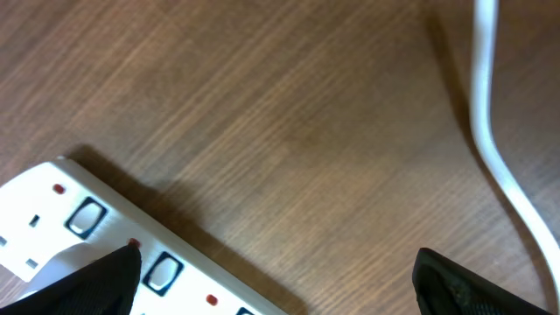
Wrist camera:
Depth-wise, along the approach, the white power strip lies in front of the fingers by 5.9 centimetres.
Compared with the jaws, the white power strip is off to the left.
